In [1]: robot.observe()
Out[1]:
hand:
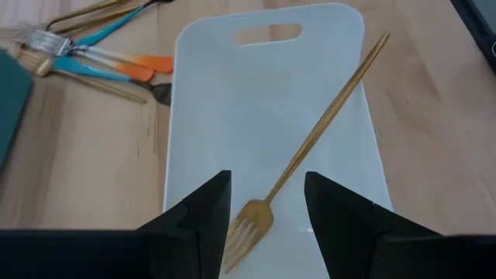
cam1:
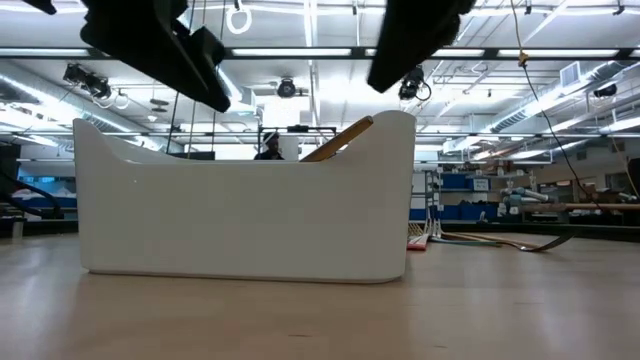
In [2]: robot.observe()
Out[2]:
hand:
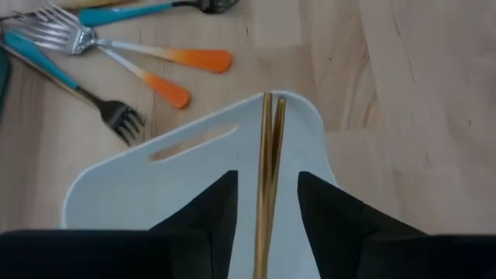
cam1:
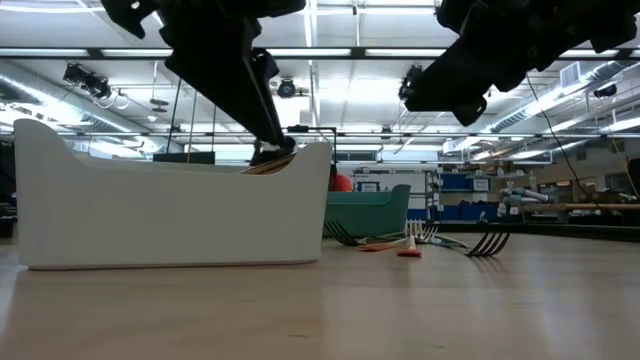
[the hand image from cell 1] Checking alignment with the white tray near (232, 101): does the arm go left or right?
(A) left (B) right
(A)
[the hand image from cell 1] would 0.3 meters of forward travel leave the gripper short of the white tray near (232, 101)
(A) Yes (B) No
(B)
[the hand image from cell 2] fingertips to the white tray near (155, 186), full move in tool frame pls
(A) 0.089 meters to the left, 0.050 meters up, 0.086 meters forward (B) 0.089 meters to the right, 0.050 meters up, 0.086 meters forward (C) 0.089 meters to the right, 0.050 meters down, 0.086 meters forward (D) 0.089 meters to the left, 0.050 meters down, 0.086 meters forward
(D)
